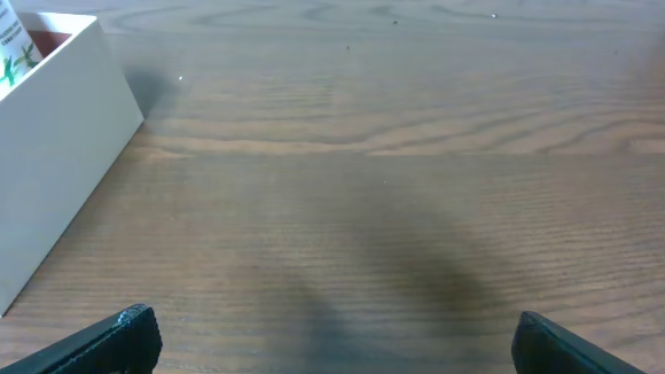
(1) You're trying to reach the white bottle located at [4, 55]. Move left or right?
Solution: left
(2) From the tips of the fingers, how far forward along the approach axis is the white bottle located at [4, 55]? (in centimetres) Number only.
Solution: 18.6
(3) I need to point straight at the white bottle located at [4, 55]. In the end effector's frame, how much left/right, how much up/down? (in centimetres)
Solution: left 21.4 / up 6.0
